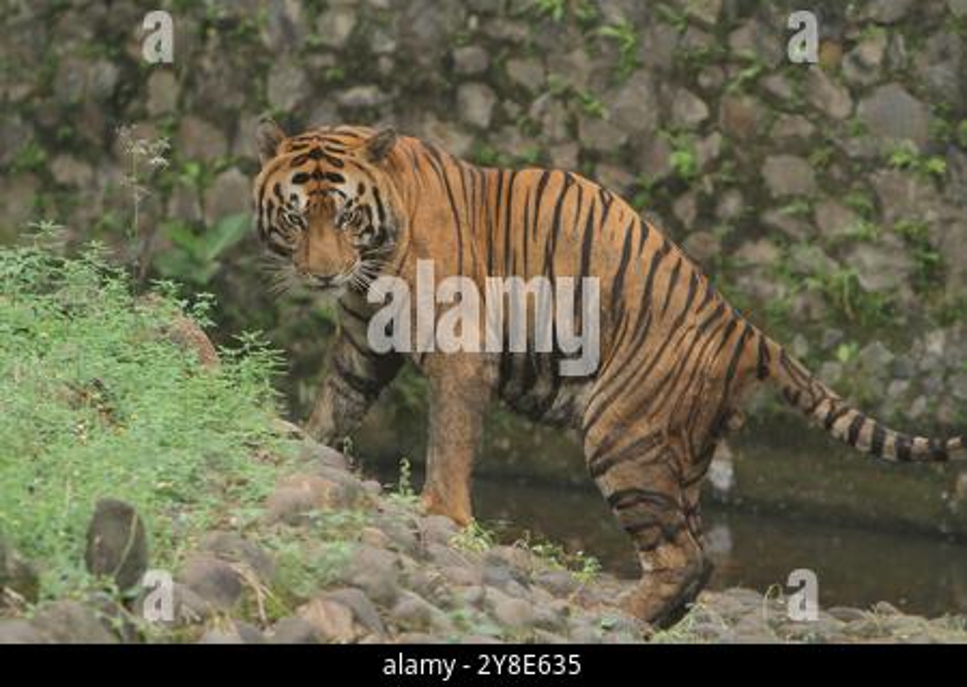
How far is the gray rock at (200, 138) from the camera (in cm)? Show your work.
Endpoints: (177, 139), (226, 139)
Real size ≈ 28.9 cm
Size in the image = 226 - 177 = 49 px
Focal length ≈ 2380 px
Depth = focal length · real size / size in the image = 2380 · 28.9 / 49 = 1403.7 cm
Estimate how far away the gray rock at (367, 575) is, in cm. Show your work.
Endpoints: (348, 562), (399, 589)
Real size ≈ 16.5 cm
Size in the image = √((399 - 348)² + (589 - 562)²) = 58 px
Depth = focal length · real size / size in the image = 2380 · 16.5 / 58 = 677.1 cm
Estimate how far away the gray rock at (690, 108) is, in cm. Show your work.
Endpoints: (685, 88), (685, 128)
Real size ≈ 22.5 cm
Size in the image = 128 - 88 = 40 px
Depth = focal length · real size / size in the image = 2380 · 22.5 / 40 = 1338.8 cm
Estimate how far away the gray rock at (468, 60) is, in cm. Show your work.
Endpoints: (453, 59), (489, 59)
Real size ≈ 20.6 cm
Size in the image = 489 - 453 = 36 px
Depth = focal length · real size / size in the image = 2380 · 20.6 / 36 = 1361.9 cm
